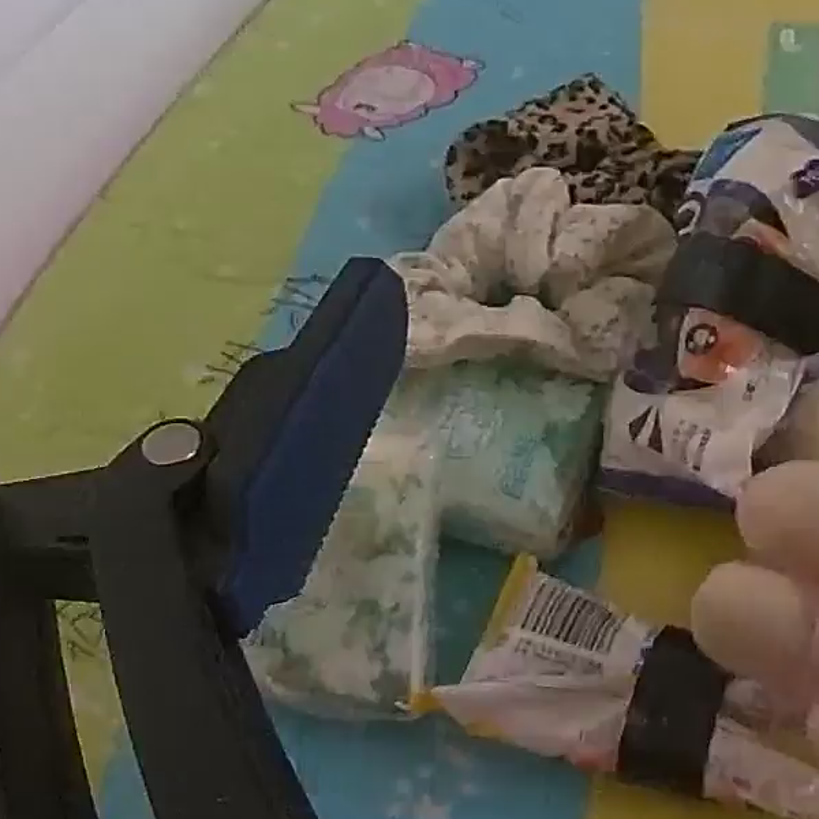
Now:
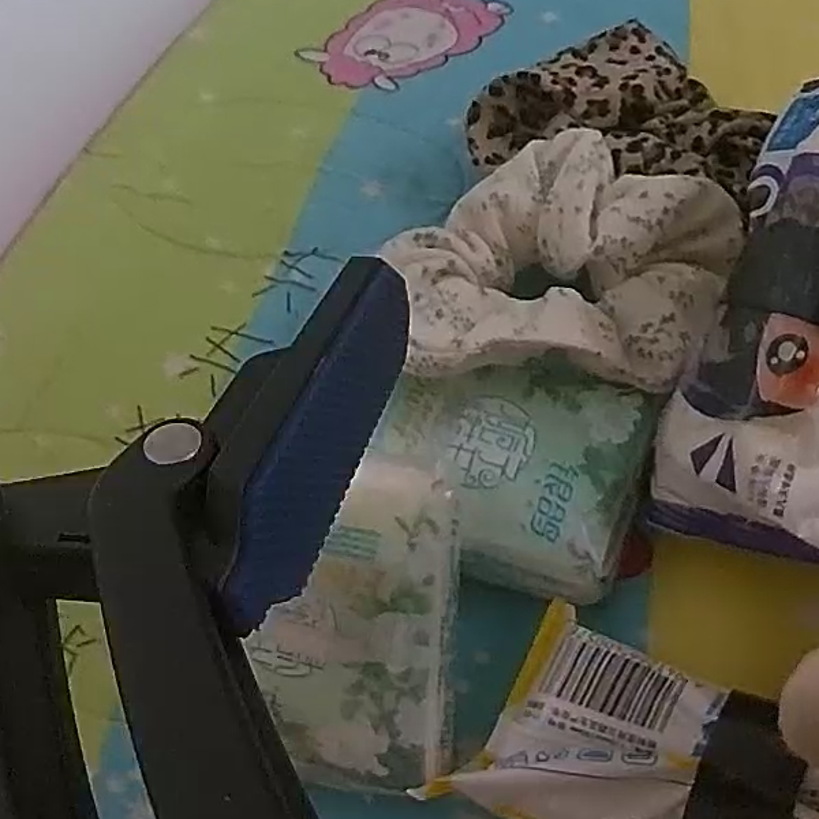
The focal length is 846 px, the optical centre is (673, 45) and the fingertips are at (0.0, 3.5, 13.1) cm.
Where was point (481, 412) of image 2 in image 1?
[458, 398]
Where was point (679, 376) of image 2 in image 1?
[620, 365]
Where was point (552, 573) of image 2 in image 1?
[517, 526]
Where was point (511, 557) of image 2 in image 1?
[484, 514]
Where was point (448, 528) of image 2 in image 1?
[431, 485]
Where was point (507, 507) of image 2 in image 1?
[480, 472]
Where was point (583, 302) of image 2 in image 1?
[543, 308]
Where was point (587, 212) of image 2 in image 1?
[546, 234]
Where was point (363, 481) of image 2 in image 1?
[362, 463]
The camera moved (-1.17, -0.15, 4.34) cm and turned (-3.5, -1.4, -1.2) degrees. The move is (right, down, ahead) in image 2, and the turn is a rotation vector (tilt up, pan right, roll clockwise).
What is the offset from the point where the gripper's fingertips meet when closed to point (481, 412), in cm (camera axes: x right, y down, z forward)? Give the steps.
In image 1: (458, 398)
Lens distortion: large, but it mostly cancels out here
Without the rotation = (458, 398) rotated by (3.5, 1.4, 1.2) degrees = (478, 333)
Disparity in y = 333 - 412 = -79 px
Pixels from centre = 333 - 45 = 288 px
Depth = (focal length * move down - pixels from centre * move ahead) / disparity = (846 * (-0.15) - 288 * 4.34) / (-79) = (-126.9 - 1249.92) / (-79) = -1376.82 / (-79) = 17.4 cm
Right of the camera: about -4.4 cm
Down from the camera: about 8.3 cm
From the fingertips = (right, down, depth) - fingertips = (-4.4, 8.3, 17.4) - (0.0, 3.5, 13.1) = (-4.4, 4.8, 4.3) cm
Between the fingers? no
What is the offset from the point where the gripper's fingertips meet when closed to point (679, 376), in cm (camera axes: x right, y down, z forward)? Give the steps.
In image 1: (620, 365)
Lens distortion: large, but it mostly cancels out here
Without the rotation = (620, 365) rotated by (3.5, 1.4, 1.2) degrees = (636, 306)
Disparity in y = 306 - 376 = -70 px
Pixels from centre = 306 - 45 = 261 px
Depth = (focal length * move down - pixels from centre * move ahead) / disparity = (846 * (-0.15) - 261 * 4.34) / (-70) = (-126.9 - 1132.74) / (-70) = -1259.64 / (-70) = 18.0 cm
Right of the camera: about 0.1 cm
Down from the camera: about 7.4 cm
From the fingertips = (right, down, depth) - fingertips = (0.1, 7.4, 18.0) - (0.0, 3.5, 13.1) = (0.1, 3.9, 4.9) cm
Between the fingers? no
